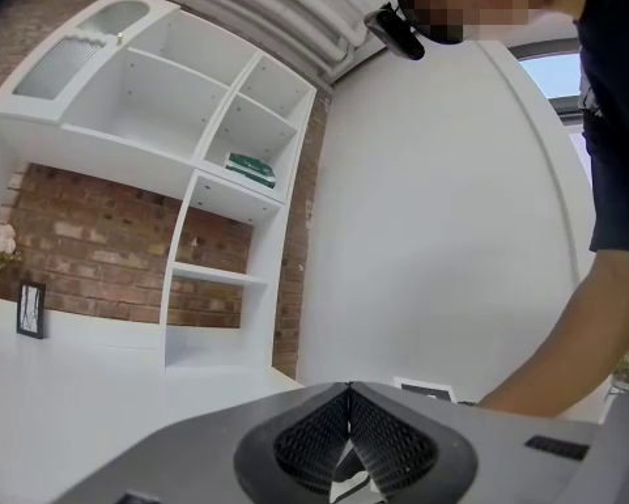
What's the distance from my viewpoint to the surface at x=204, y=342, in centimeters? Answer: 61.8 cm.
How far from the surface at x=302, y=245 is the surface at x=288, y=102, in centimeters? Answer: 75.5 cm.
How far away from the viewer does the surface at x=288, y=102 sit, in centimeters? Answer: 92.7 cm.
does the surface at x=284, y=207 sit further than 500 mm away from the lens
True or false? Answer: True.
